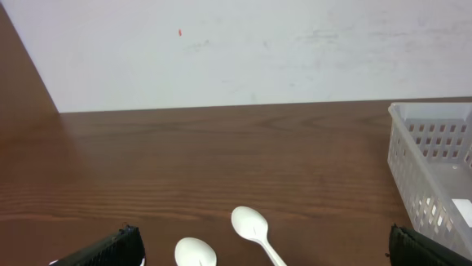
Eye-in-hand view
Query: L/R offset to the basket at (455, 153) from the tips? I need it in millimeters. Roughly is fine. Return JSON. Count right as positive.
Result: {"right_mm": 270}
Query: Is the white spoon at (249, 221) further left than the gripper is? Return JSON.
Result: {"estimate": true}
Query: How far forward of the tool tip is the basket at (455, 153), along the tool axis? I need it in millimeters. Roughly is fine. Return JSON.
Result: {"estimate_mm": 257}
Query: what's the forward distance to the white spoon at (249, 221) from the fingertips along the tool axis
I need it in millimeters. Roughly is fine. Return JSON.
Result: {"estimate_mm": 170}
